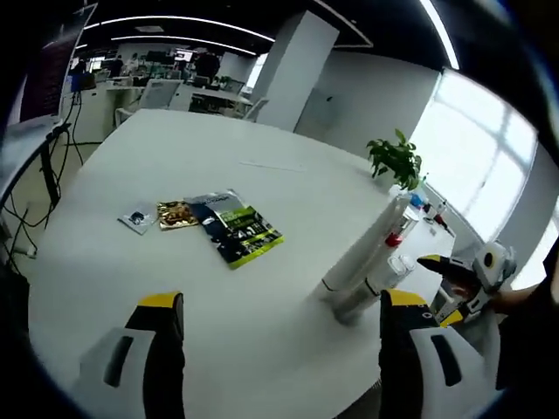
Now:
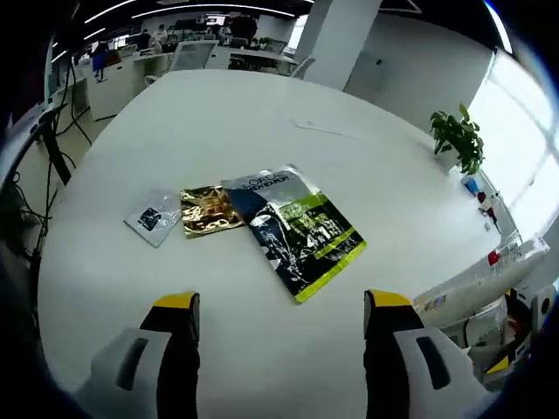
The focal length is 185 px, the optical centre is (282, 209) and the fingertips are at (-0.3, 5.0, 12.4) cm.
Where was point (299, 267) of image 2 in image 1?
[233, 248]
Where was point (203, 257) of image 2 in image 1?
[172, 241]
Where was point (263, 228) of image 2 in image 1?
[210, 226]
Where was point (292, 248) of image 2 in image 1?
[228, 237]
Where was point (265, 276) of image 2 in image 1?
[210, 254]
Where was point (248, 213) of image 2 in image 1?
[201, 217]
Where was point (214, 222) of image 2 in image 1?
[179, 221]
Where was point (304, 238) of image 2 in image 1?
[236, 232]
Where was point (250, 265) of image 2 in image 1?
[201, 248]
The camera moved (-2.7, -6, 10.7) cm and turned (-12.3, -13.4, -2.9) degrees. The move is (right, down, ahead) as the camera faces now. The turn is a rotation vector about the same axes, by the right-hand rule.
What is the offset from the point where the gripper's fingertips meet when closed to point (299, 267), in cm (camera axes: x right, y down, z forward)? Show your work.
Match in image 1: (233, 248)
Lens distortion: small
With the camera's turn undone = (233, 248) rotated by (12.3, 13.4, 2.9) degrees = (277, 206)
Disparity in y = 206 - 267 = -61 px
Pixels from centre = 206 - 209 = -3 px
Depth = (focal length * move down - pixels from centre * move ahead) / disparity = (185 * (-6) - (-3) * 10.7) / (-61) = (-1110 - (-32.1)) / (-61) = -1077.9 / (-61) = 17.7 cm
Right of the camera ~ 1.6 cm
Down from the camera ~ 5.8 cm
Offset = (right, down, depth) - fingertips = (1.6, 5.8, 17.7) - (-0.3, 5.0, 12.4) = (1.9, 0.8, 5.3) cm
Would closing now pinch that exact spot? no
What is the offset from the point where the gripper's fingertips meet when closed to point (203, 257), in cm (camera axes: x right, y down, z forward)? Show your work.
Match in image 1: (172, 241)
Lens distortion: large, but it mostly cancels out here
With the camera's turn undone = (172, 241) rotated by (12.3, 13.4, 2.9) degrees = (225, 196)
Disparity in y = 196 - 257 = -61 px
Pixels from centre = 196 - 209 = -13 px
Depth = (focal length * move down - pixels from centre * move ahead) / disparity = (185 * (-6) - (-13) * 10.7) / (-61) = (-1110 - (-139.1)) / (-61) = -970.9 / (-61) = 15.9 cm
Right of the camera ~ -7.4 cm
Down from the camera ~ 4.6 cm
Offset = (right, down, depth) - fingertips = (-7.4, 4.6, 15.9) - (-0.3, 5.0, 12.4) = (-7.1, -0.4, 3.5) cm
Would closing now pinch that exact spot? no
